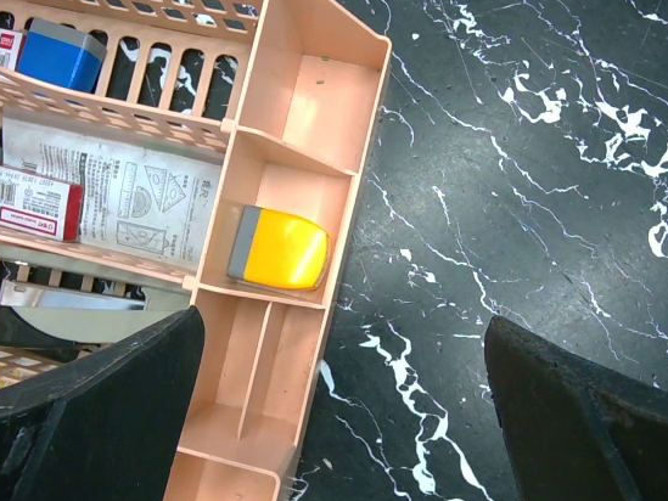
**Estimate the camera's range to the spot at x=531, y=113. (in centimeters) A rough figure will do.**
31

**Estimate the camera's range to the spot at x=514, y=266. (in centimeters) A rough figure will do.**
31

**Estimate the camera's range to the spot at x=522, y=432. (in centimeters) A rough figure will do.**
11

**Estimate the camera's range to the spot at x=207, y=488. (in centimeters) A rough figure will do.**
31

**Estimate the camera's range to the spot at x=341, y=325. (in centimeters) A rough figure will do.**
31

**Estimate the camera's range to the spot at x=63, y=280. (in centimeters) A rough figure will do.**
33

